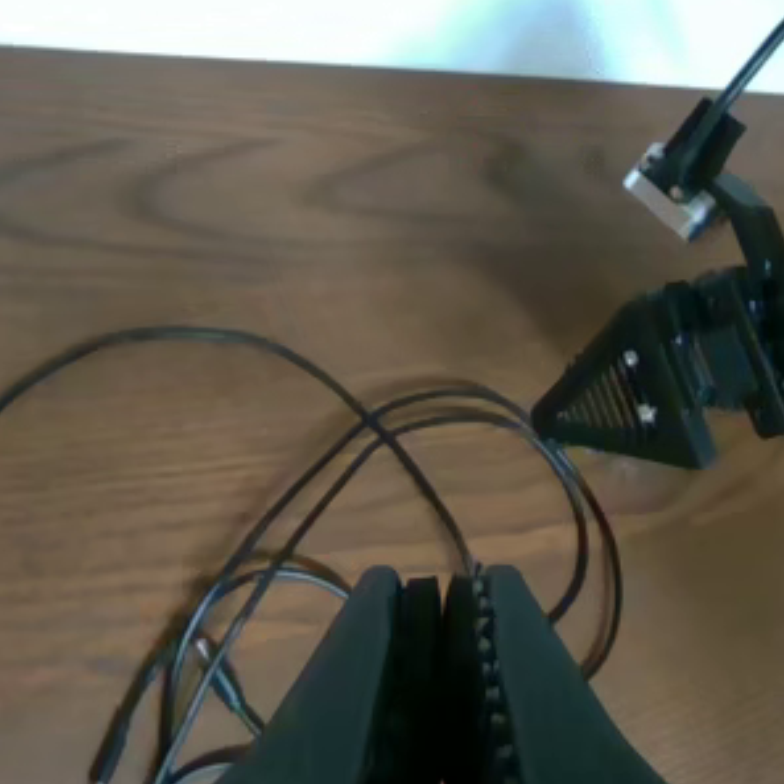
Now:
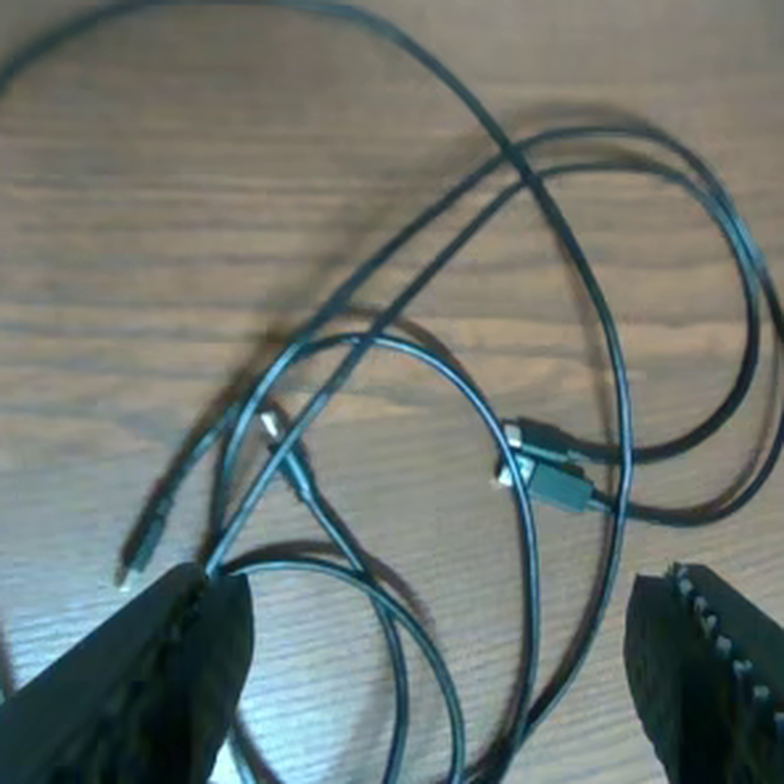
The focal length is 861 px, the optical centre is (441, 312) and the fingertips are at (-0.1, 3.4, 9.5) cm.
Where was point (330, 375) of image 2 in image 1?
[243, 605]
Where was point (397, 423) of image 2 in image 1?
[303, 640]
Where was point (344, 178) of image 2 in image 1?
[246, 455]
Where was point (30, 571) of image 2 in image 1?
out of view
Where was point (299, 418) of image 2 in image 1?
[222, 642]
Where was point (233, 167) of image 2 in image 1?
[163, 458]
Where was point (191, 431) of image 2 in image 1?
[141, 666]
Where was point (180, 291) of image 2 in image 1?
[127, 556]
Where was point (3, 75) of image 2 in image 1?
out of view
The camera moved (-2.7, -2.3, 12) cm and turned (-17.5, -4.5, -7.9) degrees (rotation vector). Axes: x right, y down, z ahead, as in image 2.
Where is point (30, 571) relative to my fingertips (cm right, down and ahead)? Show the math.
In image 1: out of view, so can't triangulate
Estimated depth ≈ 27.0 cm
Right of the camera = (x - centre x) × depth / focal length = (30 - 441) × 27.0 / 861 = -12.9 cm
Down from the camera = (y - centre y) × depth / focal length = (571 - 312) × 27.0 / 861 = 8.1 cm
Offset = (right, down, depth) - fingertips = (-12.9, 8.1, 27.0) - (-0.1, 3.4, 9.5) = (-12.8, 4.7, 17.5) cm
Would closing now pinch that exact spot? no
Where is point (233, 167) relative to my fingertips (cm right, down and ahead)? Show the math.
In image 1: (163, 458)
Lens distortion: small
With the camera's turn undone = (163, 458) rotated by (17.5, 4.5, 7.9) degrees = (237, 159)
Parallax in y = 159 - 167 = -8 px, too small to triangulate
Estimated depth ≈ 31.0 cm
Right of the camera = (x - centre x) × depth / focal length = (233 - 441) × 31.0 / 861 = -7.5 cm
Down from the camera = (y - centre y) × depth / focal length = (167 - 312) × 31.0 / 861 = -5.2 cm
Offset = (right, down, depth) - fingertips = (-7.5, -5.2, 31.0) - (-0.1, 3.4, 9.5) = (-7.4, -8.6, 21.5) cm
Would closing now pinch that exact spot? no
